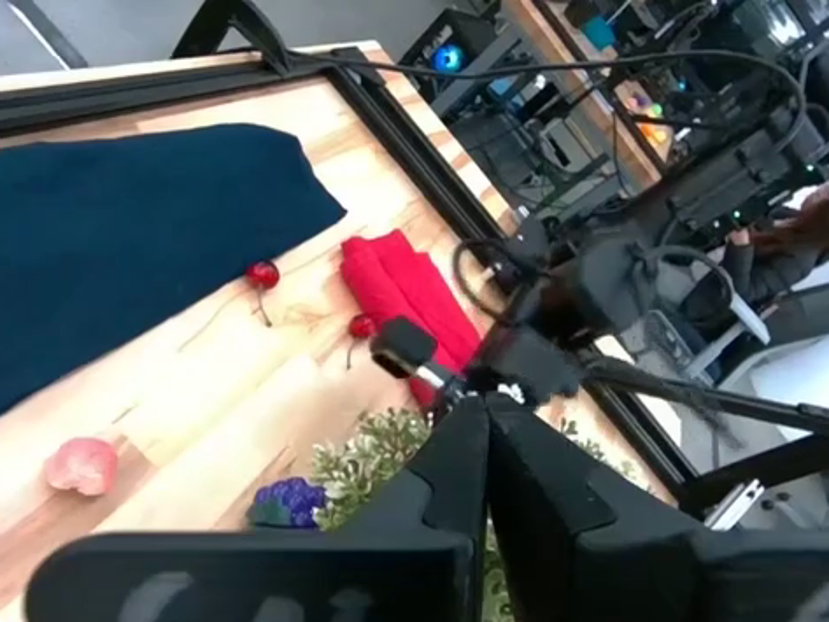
In image terms, to be aligned with the gripper, the navy cloth at [44, 246] must travel to the right.
In this photo, the way the cherry at [262, 272] must go, left or right, to reach the navy cloth at [44, 246] is left.
